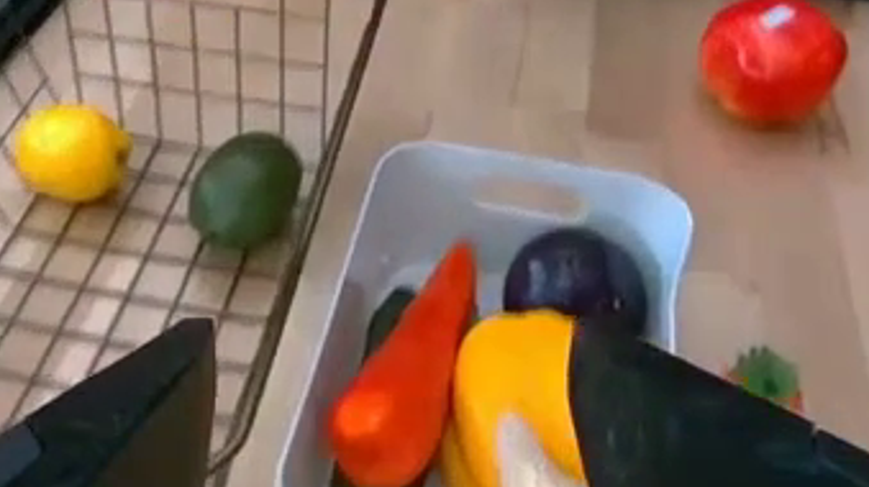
**Question:** Check whether the width of the dark green avocado @ <244, 188> is under 8.8 centimeters.
A: No B: Yes
**Answer:** B

**Question:** Report the point-to-point distance between the orange carrot @ <401, 385> and the purple ball @ <575, 278>.
A: 3.5 centimeters B: 10.3 centimeters C: 17.7 centimeters D: 6.0 centimeters
**Answer:** B

**Question:** Say the depth of the dark green avocado @ <244, 188>.
A: 41.3 centimeters B: 23.6 centimeters C: 13.5 centimeters
**Answer:** A

**Question:** quick check: the orange carrot @ <401, 385> or the purple ball @ <575, 278> closer to cam?
A: the orange carrot B: the purple ball
**Answer:** A

